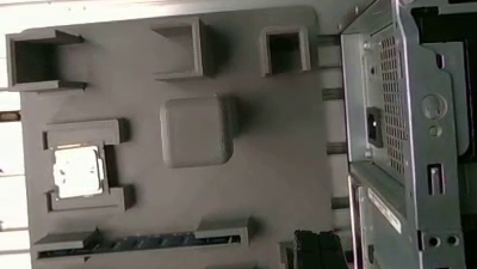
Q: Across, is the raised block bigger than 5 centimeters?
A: no
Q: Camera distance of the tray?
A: It's 31.1 centimeters away.
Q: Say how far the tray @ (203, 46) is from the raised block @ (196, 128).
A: I'd say 11.8 centimeters.
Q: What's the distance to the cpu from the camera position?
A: Around 32.7 centimeters.
